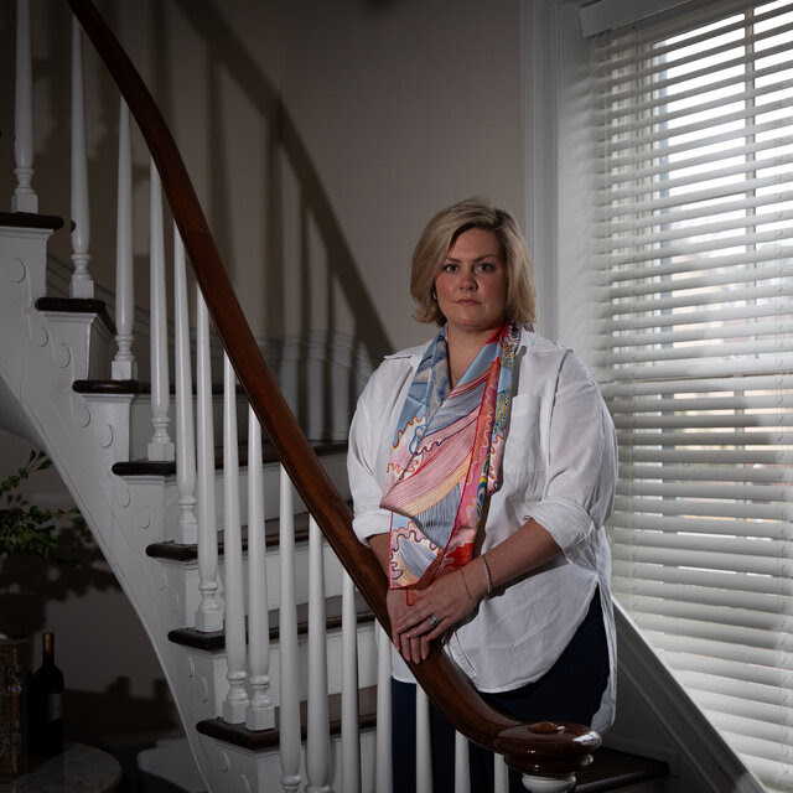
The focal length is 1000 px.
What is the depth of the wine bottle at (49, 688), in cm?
274.8
